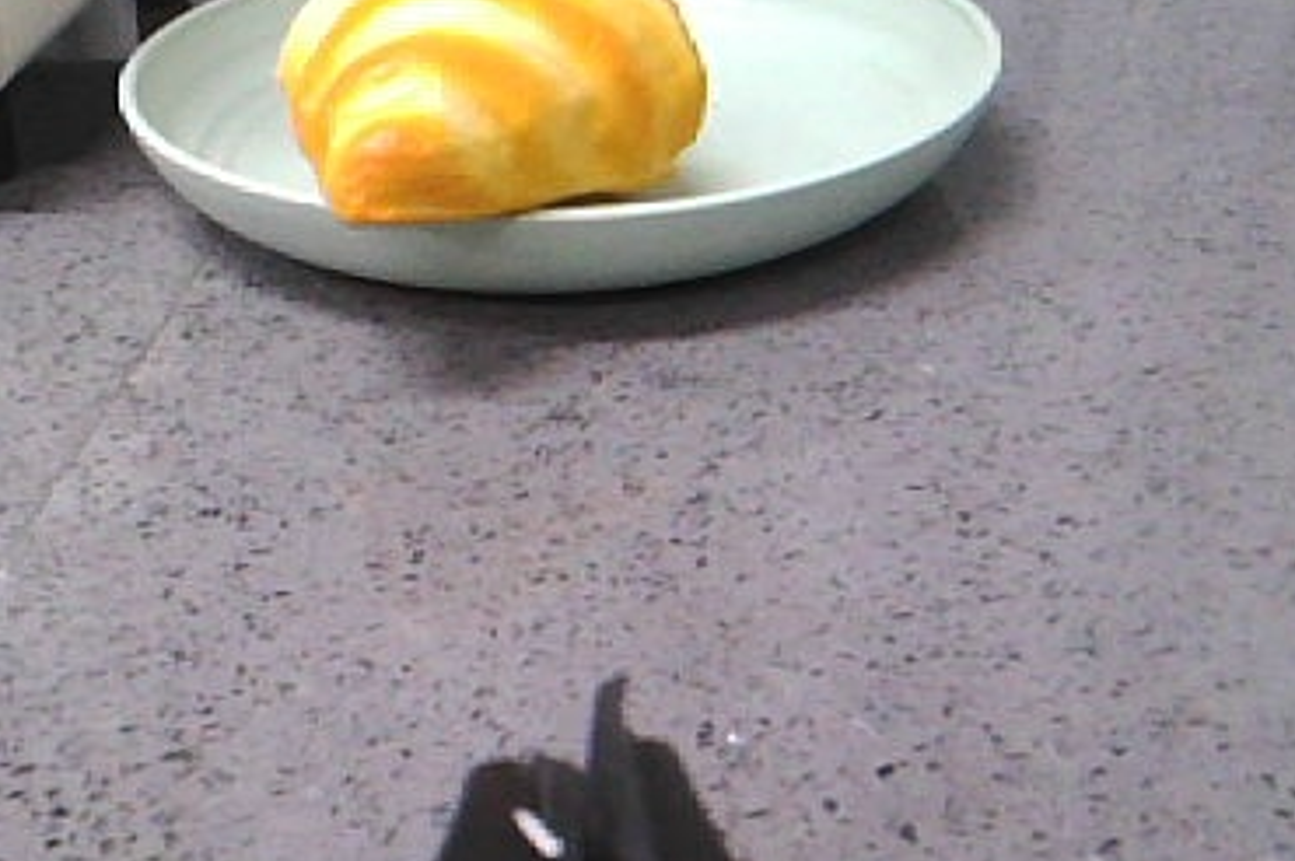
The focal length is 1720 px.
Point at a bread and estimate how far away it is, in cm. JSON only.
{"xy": [498, 68], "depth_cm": 29.9}
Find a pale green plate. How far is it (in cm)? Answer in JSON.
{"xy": [848, 61], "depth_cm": 42.4}
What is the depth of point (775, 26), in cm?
44.7
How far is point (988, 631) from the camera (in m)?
0.245
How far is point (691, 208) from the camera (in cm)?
31.0
